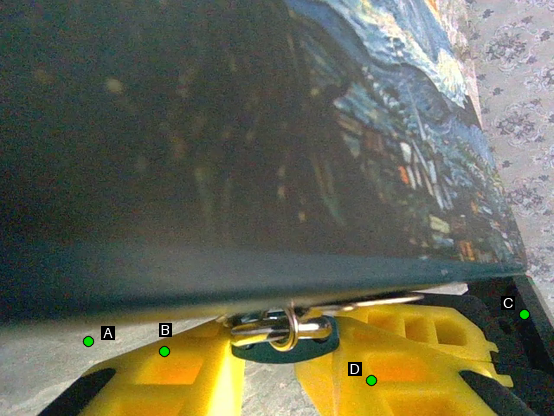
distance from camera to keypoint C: 128 millimeters.
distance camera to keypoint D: 60 millimeters.
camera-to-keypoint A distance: 108 millimeters.
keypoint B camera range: 71 millimeters.
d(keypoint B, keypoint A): 55 millimeters.
